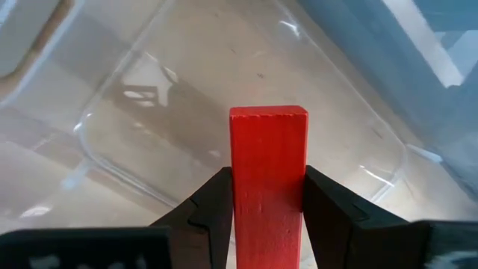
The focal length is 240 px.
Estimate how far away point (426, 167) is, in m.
0.172
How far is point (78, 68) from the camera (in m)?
0.112
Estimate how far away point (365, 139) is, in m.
0.154
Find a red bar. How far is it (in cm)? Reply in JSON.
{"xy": [267, 127], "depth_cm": 8.5}
